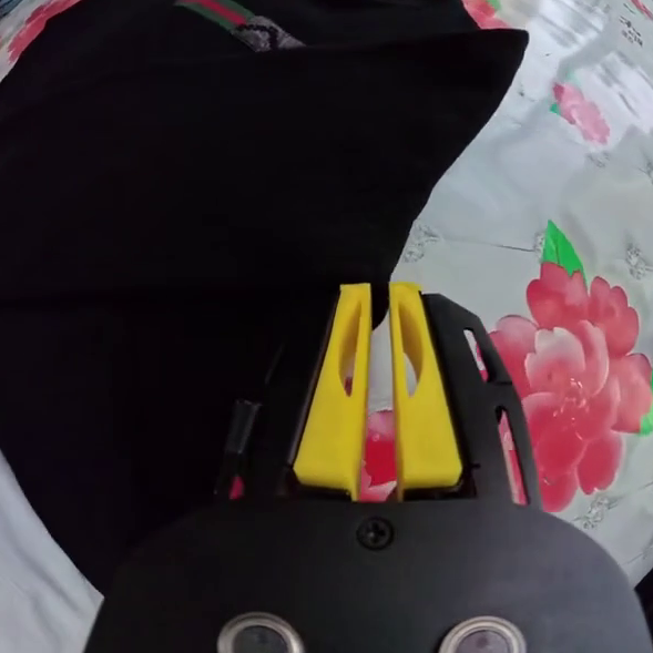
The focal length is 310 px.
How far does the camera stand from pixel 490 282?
202 millimetres

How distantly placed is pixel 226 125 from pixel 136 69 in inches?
4.79

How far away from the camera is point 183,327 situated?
7.49 inches

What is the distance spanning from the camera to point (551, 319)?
202 millimetres

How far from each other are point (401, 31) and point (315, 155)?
169mm

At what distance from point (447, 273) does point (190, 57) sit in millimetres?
273

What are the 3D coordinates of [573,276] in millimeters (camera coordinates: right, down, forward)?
(205, -37, 204)

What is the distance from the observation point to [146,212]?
0.19m

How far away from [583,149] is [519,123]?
0.08 m

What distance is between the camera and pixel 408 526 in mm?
48

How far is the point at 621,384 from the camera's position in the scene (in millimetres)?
202

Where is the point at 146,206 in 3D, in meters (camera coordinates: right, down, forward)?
(-0.126, -0.078, 0.186)

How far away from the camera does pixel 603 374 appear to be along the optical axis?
0.662 ft

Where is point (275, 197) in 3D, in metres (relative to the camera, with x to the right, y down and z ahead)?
(-0.034, -0.082, 0.189)

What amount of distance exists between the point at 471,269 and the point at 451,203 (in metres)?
0.05

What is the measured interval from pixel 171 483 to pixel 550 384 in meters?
0.29

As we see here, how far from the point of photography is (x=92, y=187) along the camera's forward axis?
0.607ft

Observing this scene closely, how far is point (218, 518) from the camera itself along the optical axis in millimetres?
52
